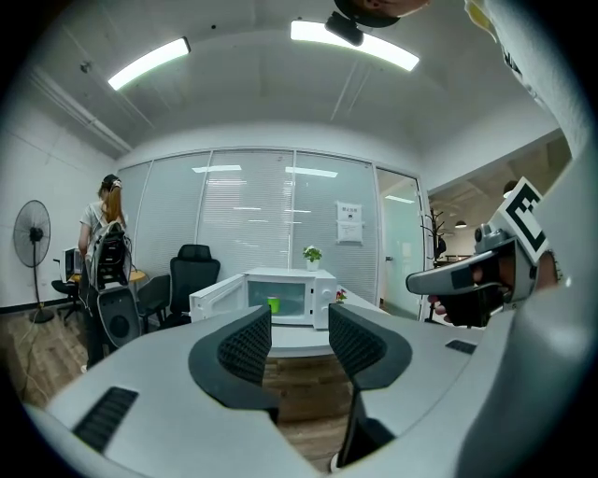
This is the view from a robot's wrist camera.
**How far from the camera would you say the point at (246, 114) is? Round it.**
1.67m

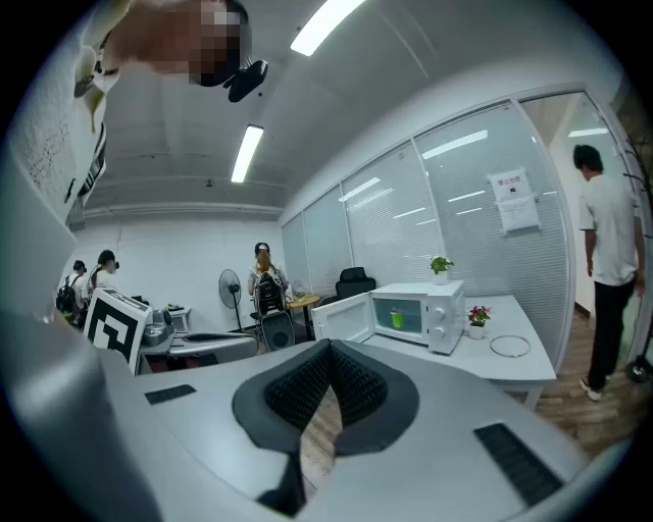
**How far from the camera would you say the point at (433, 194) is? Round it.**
1.24m

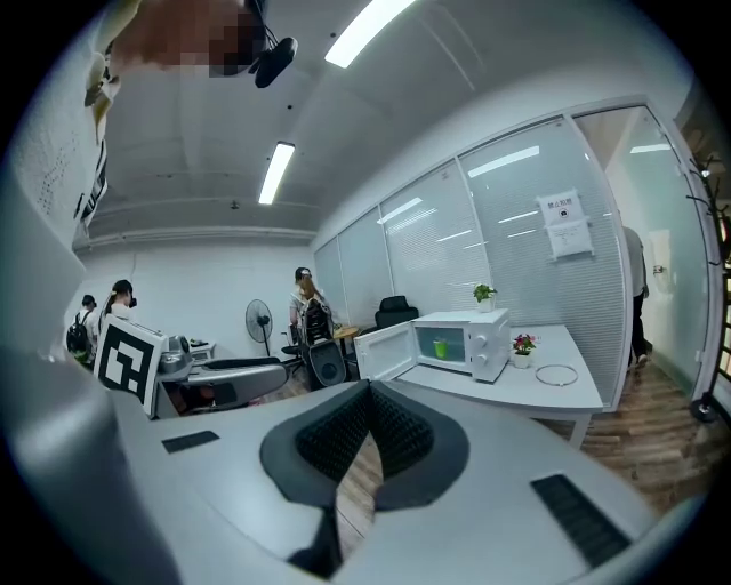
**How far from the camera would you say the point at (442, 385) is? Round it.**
0.67m

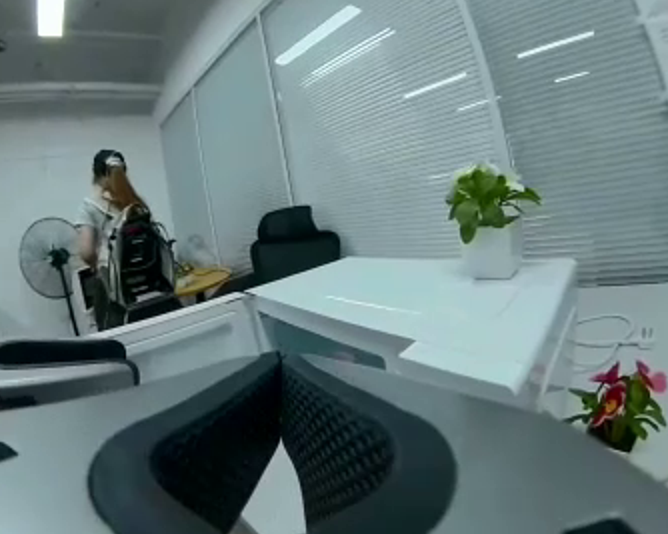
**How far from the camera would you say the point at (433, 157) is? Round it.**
1.11m

